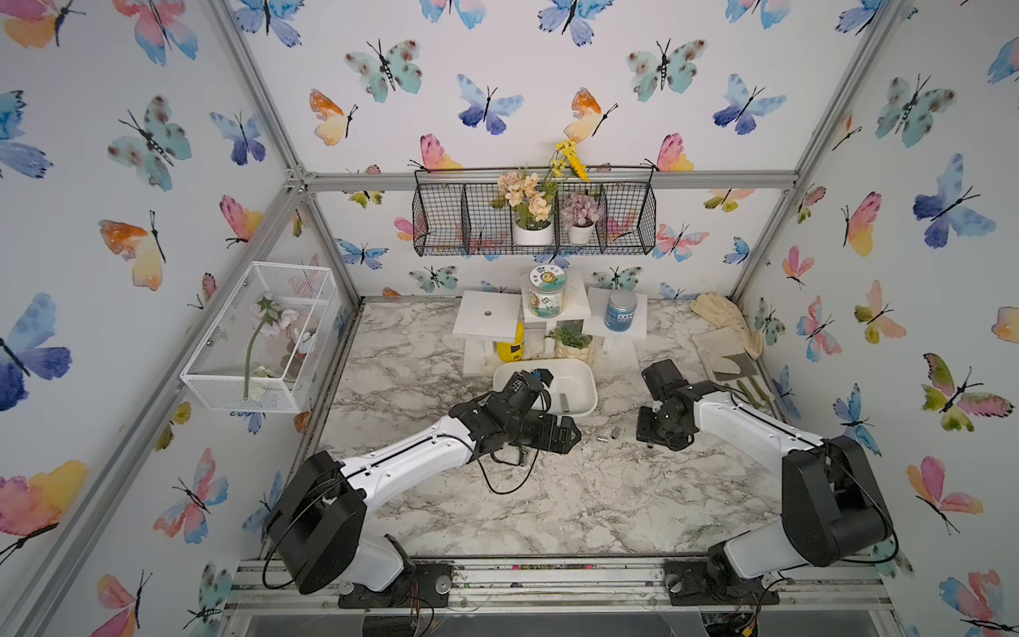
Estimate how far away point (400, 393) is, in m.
1.030
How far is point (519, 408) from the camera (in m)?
0.653
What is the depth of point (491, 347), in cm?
105.2
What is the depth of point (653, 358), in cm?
109.8
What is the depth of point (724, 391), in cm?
64.0
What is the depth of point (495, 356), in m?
1.079
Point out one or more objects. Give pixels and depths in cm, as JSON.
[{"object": "green lidded jar", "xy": [546, 282], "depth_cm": 83.1}, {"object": "grey patterned work glove", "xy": [723, 351], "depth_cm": 110.7}, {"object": "blue can", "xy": [622, 304], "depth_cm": 89.9}, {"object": "small succulent pot", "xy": [568, 345], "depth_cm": 100.0}, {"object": "beige flowers white pot", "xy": [531, 224], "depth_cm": 95.1}, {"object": "white storage box", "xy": [573, 386], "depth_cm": 104.4}]
